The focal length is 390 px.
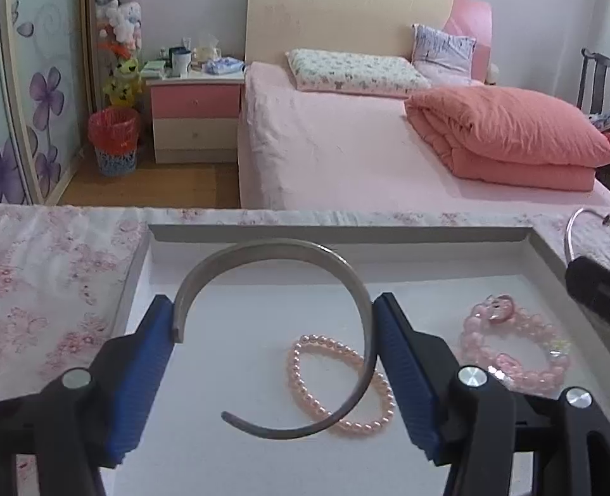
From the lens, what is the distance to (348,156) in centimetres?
115.8

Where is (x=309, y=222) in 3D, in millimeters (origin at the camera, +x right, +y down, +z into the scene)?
(4, -23, 343)

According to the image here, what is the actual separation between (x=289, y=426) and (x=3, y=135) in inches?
56.34

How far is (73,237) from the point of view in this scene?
0.284 meters

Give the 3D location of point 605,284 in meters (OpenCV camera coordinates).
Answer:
(0.120, 0.018, 0.120)

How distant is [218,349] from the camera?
0.736ft

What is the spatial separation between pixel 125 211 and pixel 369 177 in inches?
33.48

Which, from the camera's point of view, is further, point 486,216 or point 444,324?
point 486,216

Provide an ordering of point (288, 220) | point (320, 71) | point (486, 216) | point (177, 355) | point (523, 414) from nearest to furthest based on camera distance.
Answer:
point (523, 414), point (177, 355), point (288, 220), point (486, 216), point (320, 71)

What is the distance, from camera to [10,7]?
0.850 metres

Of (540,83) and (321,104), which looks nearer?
(321,104)

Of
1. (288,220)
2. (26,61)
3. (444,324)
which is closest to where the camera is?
(444,324)

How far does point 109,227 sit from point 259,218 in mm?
131

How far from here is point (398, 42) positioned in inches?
75.36

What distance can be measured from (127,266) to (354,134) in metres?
1.140

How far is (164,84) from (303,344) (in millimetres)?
1726

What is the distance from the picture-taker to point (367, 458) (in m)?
0.180

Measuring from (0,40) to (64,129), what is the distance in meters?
0.680

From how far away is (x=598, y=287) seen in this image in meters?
0.122

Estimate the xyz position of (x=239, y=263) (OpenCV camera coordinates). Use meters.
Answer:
(-0.023, 0.006, 0.136)

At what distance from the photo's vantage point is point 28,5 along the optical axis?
0.980 m

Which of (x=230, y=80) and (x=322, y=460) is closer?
(x=322, y=460)

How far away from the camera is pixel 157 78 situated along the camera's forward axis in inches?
62.85
